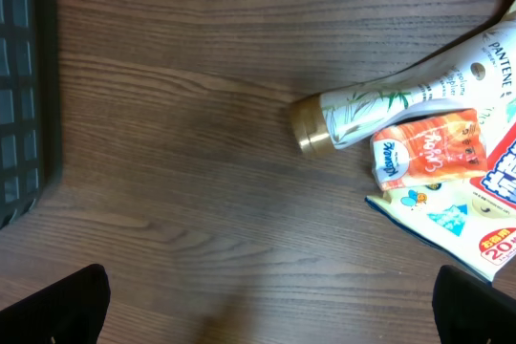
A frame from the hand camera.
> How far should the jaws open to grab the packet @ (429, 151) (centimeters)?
4.8 cm
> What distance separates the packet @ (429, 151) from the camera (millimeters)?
233 mm
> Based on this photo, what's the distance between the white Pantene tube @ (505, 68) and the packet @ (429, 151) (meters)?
0.070 m
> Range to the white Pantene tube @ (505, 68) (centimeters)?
19.9 cm
